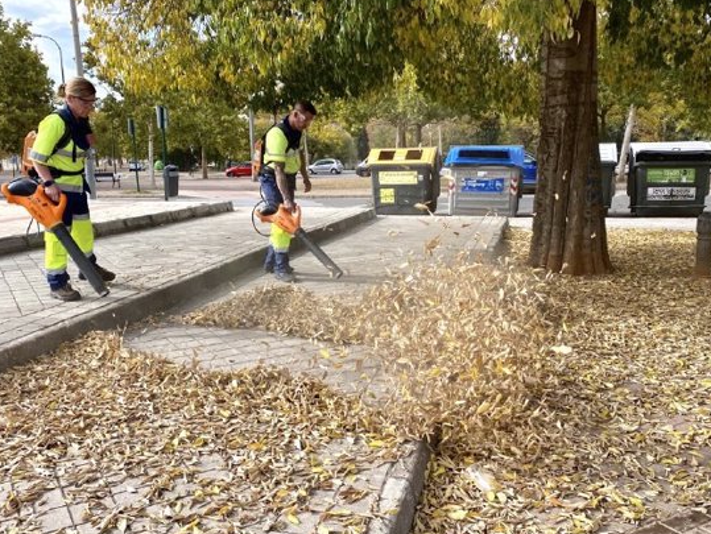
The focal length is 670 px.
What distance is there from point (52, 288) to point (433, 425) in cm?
352

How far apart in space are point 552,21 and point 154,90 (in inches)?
206

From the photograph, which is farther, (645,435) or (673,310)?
(673,310)

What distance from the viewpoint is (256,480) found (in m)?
2.75

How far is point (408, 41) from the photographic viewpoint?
6.66 metres

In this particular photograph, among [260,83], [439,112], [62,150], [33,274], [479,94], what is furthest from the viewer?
[439,112]

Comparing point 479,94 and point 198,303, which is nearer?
point 198,303

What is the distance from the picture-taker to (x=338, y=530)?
240 centimetres

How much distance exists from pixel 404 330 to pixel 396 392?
1.01 metres

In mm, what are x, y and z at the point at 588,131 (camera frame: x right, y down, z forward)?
(2350, -1369, 6786)

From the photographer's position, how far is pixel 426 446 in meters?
3.12

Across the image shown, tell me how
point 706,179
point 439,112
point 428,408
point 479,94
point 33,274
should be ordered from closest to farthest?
point 428,408, point 33,274, point 479,94, point 706,179, point 439,112

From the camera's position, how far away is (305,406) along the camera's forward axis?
3.44m

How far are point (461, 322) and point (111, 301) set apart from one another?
276 cm

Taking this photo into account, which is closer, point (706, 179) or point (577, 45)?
point (577, 45)

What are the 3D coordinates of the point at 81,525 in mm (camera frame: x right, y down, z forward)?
(-987, 930, 2418)

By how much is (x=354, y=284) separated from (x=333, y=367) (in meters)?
2.48

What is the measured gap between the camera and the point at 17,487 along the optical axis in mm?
2665

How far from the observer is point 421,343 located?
395cm

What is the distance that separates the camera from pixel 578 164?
677 cm

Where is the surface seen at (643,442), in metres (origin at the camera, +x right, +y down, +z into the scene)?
(1.43, 0.87, 3.38)

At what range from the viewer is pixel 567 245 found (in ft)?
22.9

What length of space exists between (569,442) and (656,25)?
21.2ft
